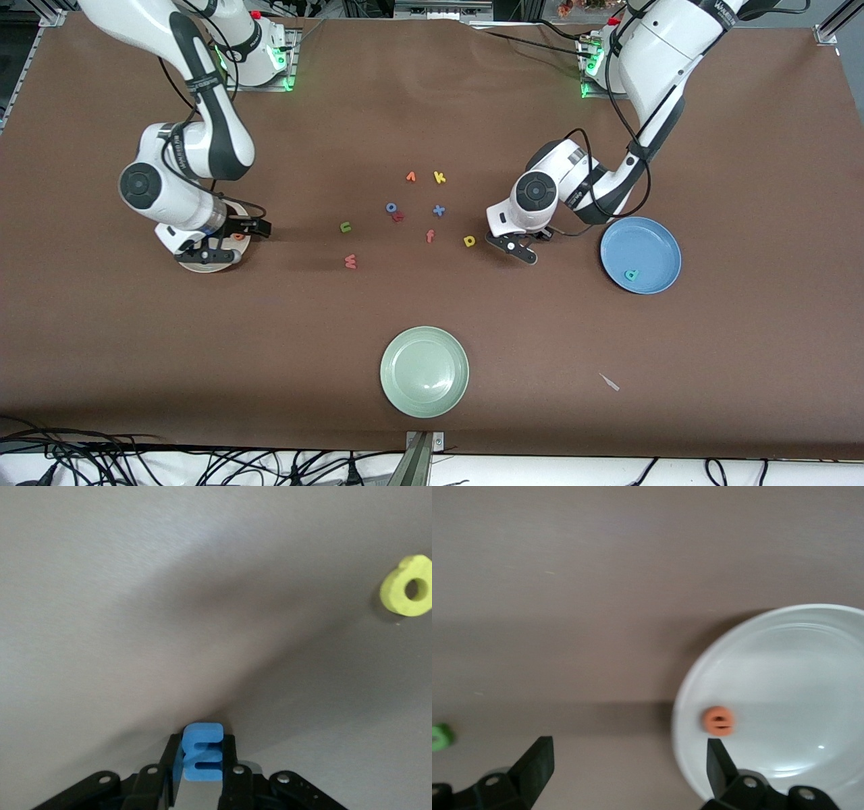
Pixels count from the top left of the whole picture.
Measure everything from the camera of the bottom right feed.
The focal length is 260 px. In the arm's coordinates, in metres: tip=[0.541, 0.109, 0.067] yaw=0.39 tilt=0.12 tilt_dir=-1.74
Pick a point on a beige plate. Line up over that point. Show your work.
Beige plate: pixel (797, 689)
Where the gripper would land: (641, 698)
Offset right in the picture: about 0.133 m
Offset up in the picture: about 0.012 m
Picture right, in the arm's axes = (cos(yaw), sin(yaw)) = (cos(0.39), sin(0.39)) = (0.925, 0.380)
Picture up, in the arm's axes = (-sin(yaw), cos(yaw)) = (-0.380, 0.925)
Move = offset right * picture right + offset up * picture up = 0.133 * (0.925, 0.380) + 0.012 * (-0.380, 0.925) = (0.118, 0.062) m
Goal = tip + move = (0.541, 0.109) + (0.118, 0.062) = (0.659, 0.171) m
Distance to move = sqrt(0.118^2 + 0.062^2) = 0.133 m
Lined up already (within 0.02 m)? 0.133 >= 0.02, so no
